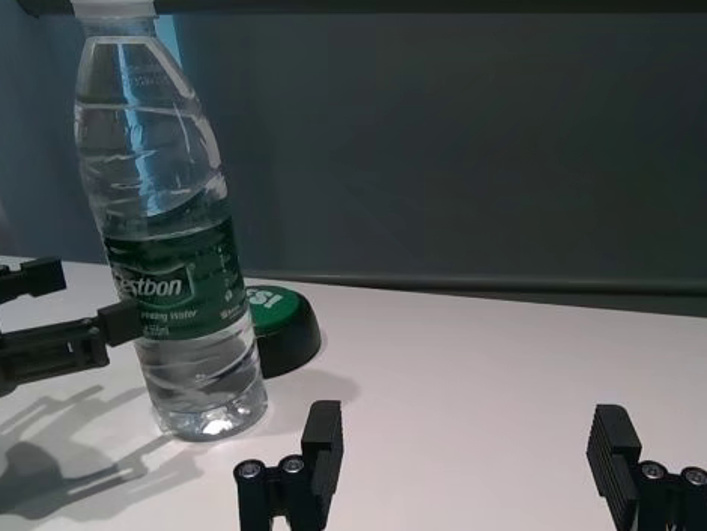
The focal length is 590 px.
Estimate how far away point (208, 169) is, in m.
0.268
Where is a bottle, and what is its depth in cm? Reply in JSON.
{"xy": [155, 185], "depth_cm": 25.7}
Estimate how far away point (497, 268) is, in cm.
87.8
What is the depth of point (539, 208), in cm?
82.0
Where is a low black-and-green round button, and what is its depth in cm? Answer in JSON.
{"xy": [282, 313], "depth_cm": 39.0}
